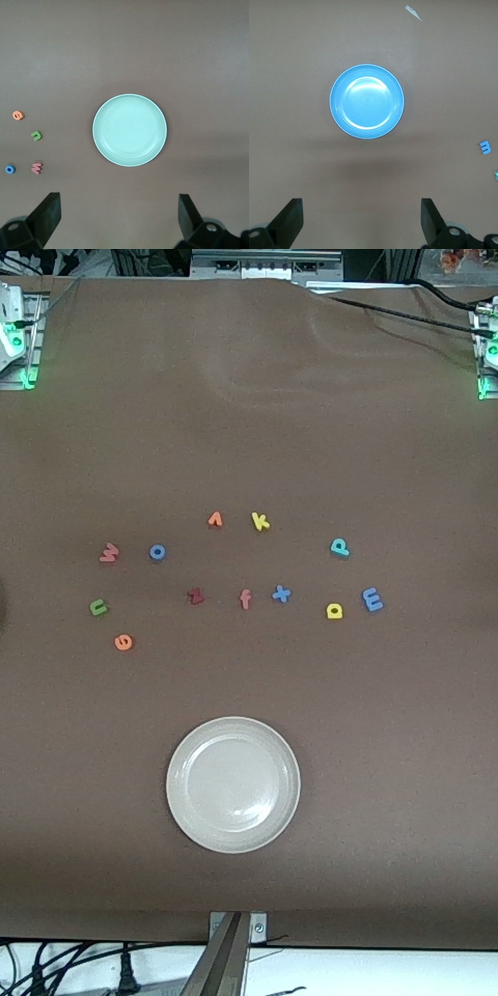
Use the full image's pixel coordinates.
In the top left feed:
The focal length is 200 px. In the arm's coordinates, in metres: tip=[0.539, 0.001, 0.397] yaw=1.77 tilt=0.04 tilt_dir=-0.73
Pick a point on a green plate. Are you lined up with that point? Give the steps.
Green plate: pixel (130, 130)
Where the gripper would land: (134, 126)
Error right in the picture ≈ -0.012 m
Error up in the picture ≈ -0.010 m
Picture right, in the arm's axes = (cos(yaw), sin(yaw)) = (cos(1.77), sin(1.77)) = (-0.198, 0.980)
Picture up, in the arm's axes = (-sin(yaw), cos(yaw)) = (-0.980, -0.198)
Move = error right × picture right + error up × picture up = -0.012 × (-0.198, 0.980) + (-0.010) × (-0.980, -0.198) = (0.012, -0.010) m
New position = tip + move = (0.539, 0.001) + (0.012, -0.010) = (0.551, -0.009) m
Length of the move = √(0.012² + (-0.010)²) = 0.016 m
Lined up (within 0.02 m)? 0.016 < 0.02, so yes
